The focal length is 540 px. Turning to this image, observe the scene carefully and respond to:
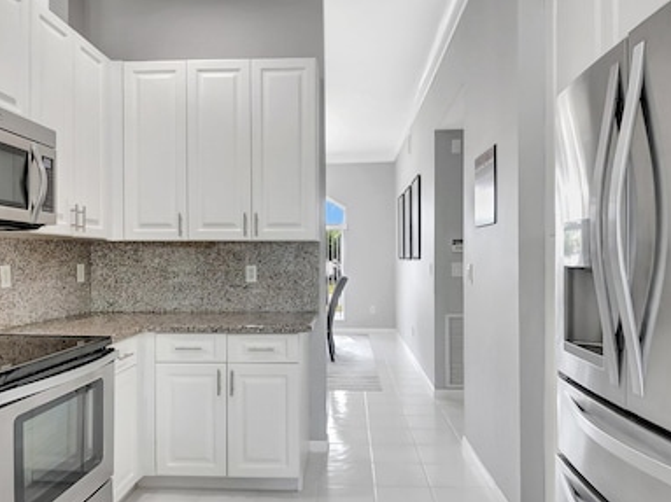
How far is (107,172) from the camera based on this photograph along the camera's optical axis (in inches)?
121

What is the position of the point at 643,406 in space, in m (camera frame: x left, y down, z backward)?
(-0.67, 0.34, -1.18)

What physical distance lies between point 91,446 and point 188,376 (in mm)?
698

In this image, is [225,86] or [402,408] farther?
[402,408]

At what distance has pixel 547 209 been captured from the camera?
2.37 meters

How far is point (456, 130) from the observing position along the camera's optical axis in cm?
489

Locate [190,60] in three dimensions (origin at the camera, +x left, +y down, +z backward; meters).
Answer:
(0.86, -1.12, -3.21)

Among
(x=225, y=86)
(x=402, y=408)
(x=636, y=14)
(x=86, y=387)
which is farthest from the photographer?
(x=402, y=408)

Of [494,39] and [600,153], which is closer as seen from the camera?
[600,153]

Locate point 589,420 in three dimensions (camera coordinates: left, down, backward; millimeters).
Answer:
(-658, 441, -1408)

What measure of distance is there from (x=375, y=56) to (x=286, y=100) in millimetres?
1878

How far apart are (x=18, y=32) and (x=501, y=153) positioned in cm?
222

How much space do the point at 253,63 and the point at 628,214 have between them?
2.43 m

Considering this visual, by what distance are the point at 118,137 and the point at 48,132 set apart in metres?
0.78

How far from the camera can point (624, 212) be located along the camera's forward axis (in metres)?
1.20

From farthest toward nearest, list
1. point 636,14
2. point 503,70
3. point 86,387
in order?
point 503,70 > point 86,387 > point 636,14

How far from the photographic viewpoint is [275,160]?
10.2 ft

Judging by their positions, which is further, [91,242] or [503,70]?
[91,242]

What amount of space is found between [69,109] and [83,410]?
149 centimetres

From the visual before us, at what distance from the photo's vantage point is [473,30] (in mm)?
3213

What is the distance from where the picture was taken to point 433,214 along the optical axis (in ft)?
16.5

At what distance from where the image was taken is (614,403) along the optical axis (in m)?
1.31

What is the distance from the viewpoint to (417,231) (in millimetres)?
5976
